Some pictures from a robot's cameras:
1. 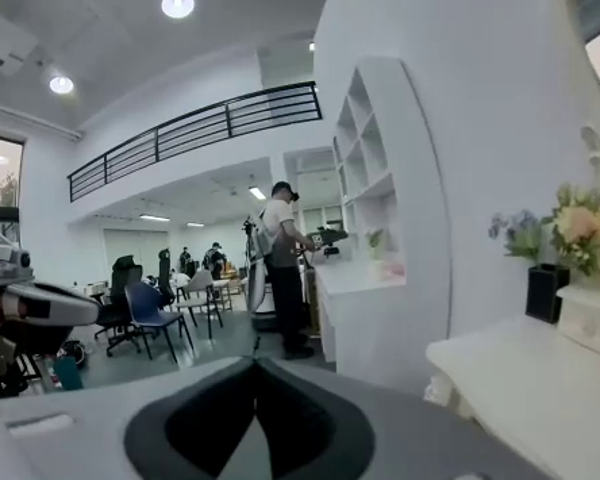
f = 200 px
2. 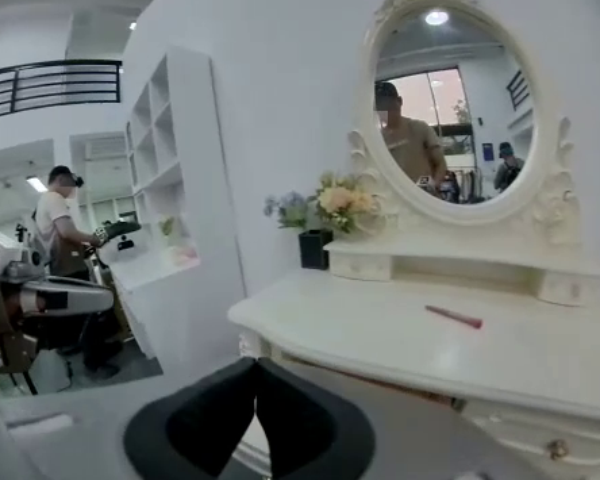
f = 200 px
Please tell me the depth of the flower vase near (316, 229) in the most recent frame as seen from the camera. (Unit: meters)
0.74
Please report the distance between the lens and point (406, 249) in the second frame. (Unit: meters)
0.52
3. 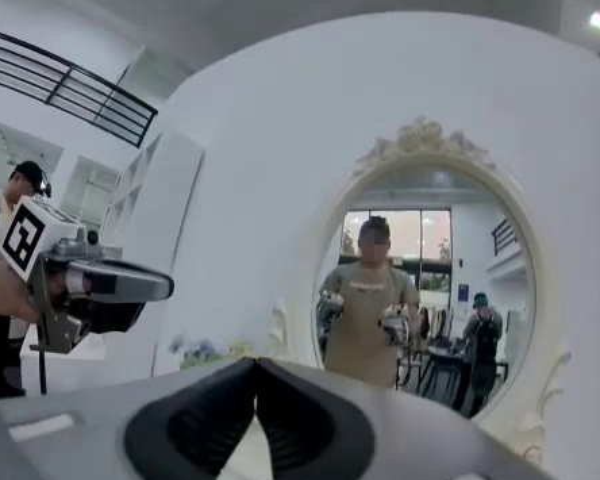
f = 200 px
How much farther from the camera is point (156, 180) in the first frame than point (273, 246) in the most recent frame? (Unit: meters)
2.73
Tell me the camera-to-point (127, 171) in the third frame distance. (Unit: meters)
1.29
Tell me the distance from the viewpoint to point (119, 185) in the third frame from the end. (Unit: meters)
3.29
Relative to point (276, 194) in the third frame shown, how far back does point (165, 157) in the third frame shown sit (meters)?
0.31
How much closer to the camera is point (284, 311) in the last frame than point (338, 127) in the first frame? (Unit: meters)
1.31
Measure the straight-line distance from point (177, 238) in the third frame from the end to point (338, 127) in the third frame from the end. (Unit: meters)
4.27
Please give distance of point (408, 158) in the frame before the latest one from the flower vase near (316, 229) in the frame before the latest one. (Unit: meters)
0.37
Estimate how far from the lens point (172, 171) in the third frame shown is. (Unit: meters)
0.99
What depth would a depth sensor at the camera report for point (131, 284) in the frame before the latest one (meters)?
0.78
